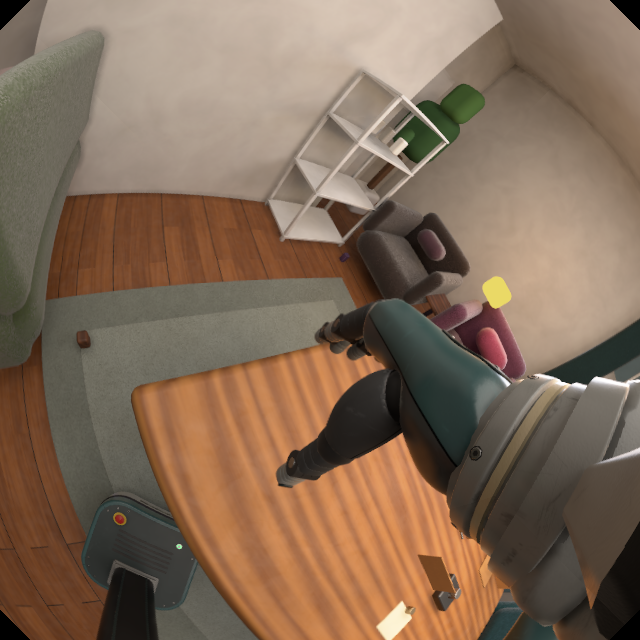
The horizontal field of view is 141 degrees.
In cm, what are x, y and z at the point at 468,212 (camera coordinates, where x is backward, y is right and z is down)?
(-267.6, 184.5, -133.5)

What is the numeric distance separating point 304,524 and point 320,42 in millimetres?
2027

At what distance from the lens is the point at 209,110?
109.1 centimetres

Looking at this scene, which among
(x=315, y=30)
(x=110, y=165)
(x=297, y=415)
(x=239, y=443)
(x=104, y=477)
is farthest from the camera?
(x=110, y=165)

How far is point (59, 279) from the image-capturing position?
860 mm

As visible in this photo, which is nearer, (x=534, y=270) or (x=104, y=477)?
(x=104, y=477)

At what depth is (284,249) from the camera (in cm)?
193.3

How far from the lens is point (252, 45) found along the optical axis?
31.14 inches

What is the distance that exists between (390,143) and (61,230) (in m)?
3.427

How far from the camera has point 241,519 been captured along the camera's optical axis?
12.55 inches

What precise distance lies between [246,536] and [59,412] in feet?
3.422

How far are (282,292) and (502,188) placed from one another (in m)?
2.840

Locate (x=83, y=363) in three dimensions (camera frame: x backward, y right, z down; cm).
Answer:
(-80.9, -105.5, 19.4)

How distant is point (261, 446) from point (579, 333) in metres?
3.277

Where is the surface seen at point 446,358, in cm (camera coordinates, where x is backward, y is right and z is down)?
(-8.1, 4.3, 1.3)

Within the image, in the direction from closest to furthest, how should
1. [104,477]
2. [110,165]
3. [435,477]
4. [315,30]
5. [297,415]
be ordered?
[435,477], [297,415], [104,477], [315,30], [110,165]

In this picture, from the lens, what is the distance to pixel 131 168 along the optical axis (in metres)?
1.164

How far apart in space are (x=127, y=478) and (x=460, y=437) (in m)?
1.231

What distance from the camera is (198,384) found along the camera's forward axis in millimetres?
394

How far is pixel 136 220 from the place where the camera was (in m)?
1.284

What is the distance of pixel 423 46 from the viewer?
960 mm

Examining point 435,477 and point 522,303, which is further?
point 522,303

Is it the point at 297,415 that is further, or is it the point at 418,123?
the point at 418,123
